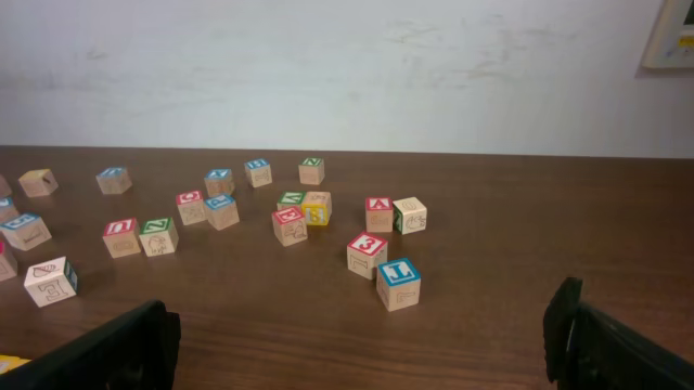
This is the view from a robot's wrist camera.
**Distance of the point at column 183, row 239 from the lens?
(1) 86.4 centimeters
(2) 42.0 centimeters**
2

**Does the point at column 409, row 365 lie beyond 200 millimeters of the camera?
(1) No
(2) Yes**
2

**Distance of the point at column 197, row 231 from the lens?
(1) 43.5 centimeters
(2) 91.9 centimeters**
1

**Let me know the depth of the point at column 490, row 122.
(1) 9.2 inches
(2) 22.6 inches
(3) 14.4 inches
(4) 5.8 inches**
2

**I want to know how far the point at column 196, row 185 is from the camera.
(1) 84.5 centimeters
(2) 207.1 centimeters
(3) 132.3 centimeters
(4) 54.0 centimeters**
4

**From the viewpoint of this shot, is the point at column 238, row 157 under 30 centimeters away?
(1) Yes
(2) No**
2

